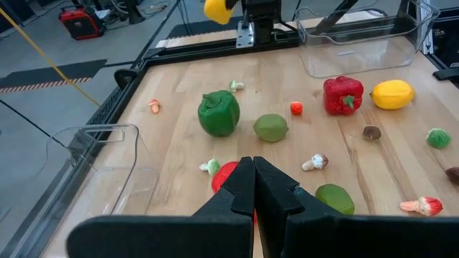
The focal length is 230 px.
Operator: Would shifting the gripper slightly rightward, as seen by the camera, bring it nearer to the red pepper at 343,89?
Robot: Yes
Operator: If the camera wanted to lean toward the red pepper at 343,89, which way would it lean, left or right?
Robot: Right
